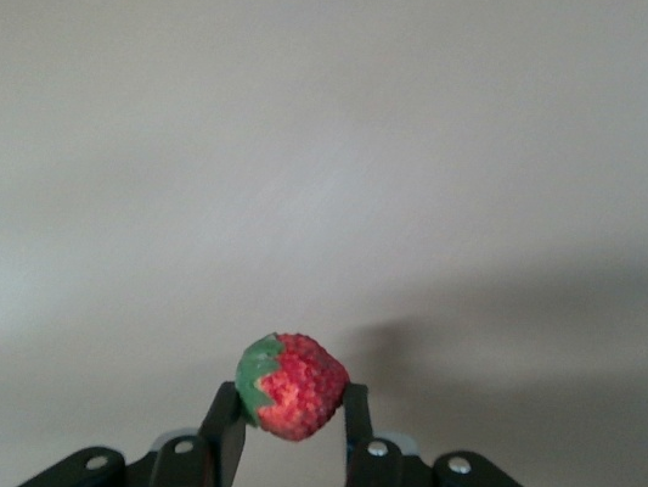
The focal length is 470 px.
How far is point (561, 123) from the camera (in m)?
0.205
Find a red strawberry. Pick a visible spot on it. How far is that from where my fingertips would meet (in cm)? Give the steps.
Where the fingertips would meet: pixel (295, 410), depth ≈ 16.4 cm
Red strawberry: pixel (289, 384), depth ≈ 14.5 cm
Ahead = object depth - fingertip depth = 14.5 - 16.4 = -1.9 cm
Right of the fingertips ≈ 0.0 cm
Down from the fingertips ≈ -1.5 cm
Distance = √(ahead² + right² + down²) = √((-1.9)² + 0.0² + (-1.5)²) = 2.4 cm
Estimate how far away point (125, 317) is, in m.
0.252
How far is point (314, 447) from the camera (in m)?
0.230
